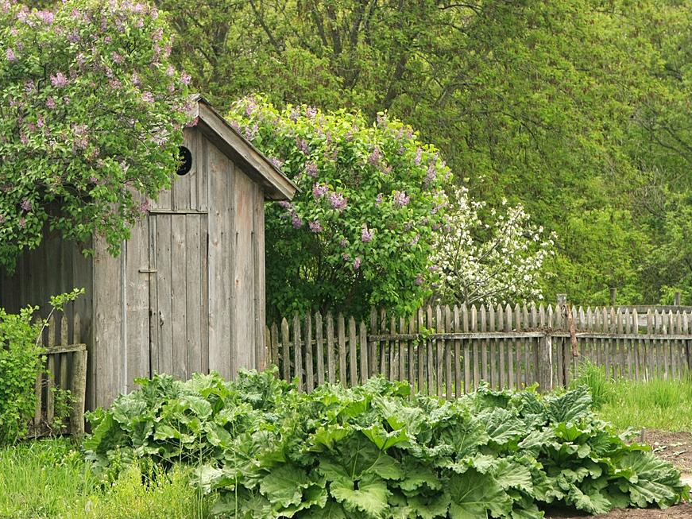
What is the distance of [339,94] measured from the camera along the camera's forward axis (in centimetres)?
2153

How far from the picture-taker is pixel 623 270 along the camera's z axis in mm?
26165

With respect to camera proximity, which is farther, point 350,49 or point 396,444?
point 350,49

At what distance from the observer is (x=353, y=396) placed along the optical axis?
7525 mm

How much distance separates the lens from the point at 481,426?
22.5 feet

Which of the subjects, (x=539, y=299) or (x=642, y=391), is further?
(x=539, y=299)

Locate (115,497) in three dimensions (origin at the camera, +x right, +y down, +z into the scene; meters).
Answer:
(-1.58, 1.63, 6.86)

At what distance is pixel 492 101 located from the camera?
23.7 metres

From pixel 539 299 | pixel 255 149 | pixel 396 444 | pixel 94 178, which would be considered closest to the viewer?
pixel 396 444

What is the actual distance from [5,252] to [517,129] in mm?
16395

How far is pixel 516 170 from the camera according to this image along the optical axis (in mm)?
24168

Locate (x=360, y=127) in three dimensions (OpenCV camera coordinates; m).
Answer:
(0.20, -1.81, 13.74)

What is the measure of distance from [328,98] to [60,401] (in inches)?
467

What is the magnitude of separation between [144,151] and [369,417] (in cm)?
469

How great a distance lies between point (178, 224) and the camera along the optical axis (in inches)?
453

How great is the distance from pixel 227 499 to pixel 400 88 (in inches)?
689

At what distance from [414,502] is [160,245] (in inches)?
226

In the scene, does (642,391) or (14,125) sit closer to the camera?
(14,125)

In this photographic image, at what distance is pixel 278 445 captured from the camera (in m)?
6.52

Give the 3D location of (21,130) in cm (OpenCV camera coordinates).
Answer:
(-320, -127, 985)

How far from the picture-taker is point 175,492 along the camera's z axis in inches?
267

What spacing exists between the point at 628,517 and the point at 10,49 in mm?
7211

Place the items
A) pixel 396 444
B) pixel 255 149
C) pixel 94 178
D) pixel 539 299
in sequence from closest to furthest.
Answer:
pixel 396 444, pixel 94 178, pixel 255 149, pixel 539 299
